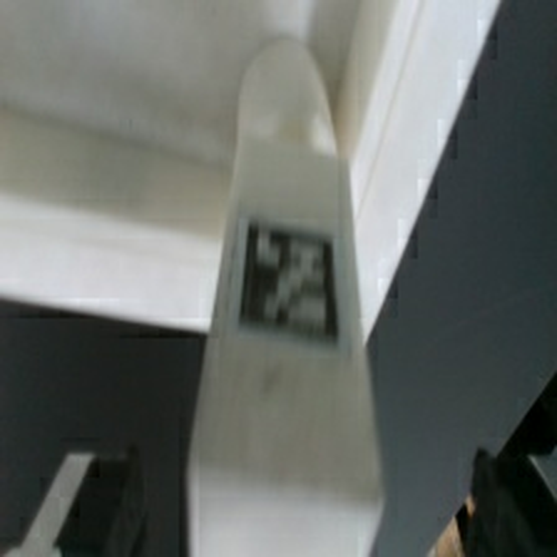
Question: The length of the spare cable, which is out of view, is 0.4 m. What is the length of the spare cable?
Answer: 0.4 m

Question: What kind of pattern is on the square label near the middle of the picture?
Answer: It has a blocky pattern of light patches on a black background.

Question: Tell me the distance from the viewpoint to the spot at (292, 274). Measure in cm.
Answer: Roughly 8.6 cm

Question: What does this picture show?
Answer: A blurry close-up of a long pale block-like piece with a square marker on it, in front of a white structure with raised edges on a dark grey surface.

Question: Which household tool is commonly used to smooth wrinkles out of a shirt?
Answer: A clothes iron

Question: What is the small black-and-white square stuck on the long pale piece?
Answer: A square fiducial marker

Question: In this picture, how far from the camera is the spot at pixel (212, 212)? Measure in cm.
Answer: Roughly 14.2 cm

